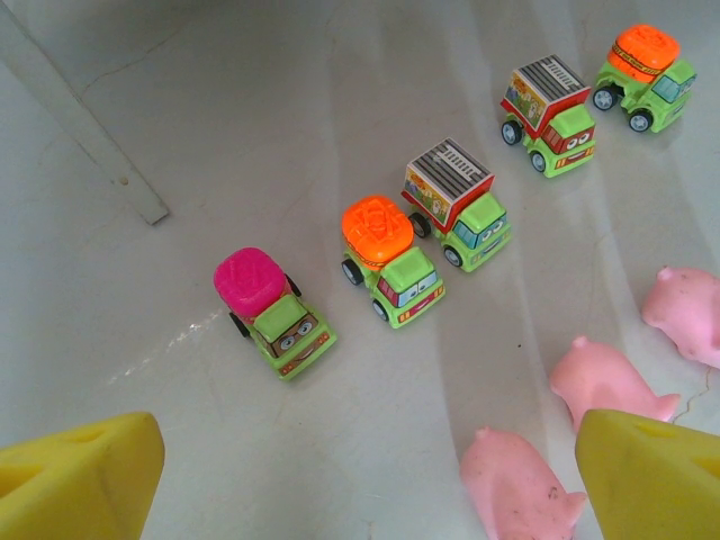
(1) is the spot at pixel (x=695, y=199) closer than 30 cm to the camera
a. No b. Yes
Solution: b
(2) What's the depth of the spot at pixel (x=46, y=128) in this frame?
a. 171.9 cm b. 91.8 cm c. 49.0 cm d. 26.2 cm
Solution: d
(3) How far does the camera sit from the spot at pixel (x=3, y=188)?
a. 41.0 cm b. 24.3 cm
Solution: b
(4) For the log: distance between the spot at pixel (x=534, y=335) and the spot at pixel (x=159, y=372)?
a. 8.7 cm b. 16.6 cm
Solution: b
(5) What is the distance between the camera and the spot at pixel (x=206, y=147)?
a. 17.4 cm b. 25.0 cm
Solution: b
